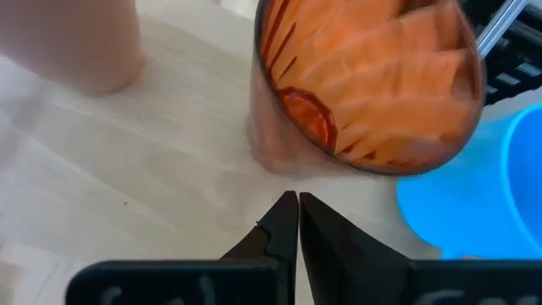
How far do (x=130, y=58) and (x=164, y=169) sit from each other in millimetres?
74

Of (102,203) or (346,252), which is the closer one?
(346,252)

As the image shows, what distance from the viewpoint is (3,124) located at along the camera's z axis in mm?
166

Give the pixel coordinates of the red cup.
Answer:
[372, 93]

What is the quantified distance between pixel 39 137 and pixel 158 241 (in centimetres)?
9.8

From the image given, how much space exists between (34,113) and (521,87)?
771 millimetres

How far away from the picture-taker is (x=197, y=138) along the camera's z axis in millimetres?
191

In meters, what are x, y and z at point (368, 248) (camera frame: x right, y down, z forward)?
(0.022, 0.021, 0.062)

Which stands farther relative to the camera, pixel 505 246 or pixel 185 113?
pixel 185 113

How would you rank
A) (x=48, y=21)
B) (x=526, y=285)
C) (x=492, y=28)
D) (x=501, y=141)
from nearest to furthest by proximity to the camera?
(x=526, y=285) → (x=48, y=21) → (x=501, y=141) → (x=492, y=28)

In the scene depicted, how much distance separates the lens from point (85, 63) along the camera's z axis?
140 mm

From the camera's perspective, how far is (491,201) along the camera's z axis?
0.440 ft

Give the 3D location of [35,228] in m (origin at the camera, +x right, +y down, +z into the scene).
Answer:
(-0.140, 0.043, 0.159)

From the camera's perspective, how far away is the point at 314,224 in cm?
7.9

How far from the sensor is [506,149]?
0.426 ft

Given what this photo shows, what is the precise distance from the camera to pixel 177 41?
0.658ft

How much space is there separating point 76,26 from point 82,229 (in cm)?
11.6

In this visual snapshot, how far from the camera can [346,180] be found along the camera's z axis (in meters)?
0.211
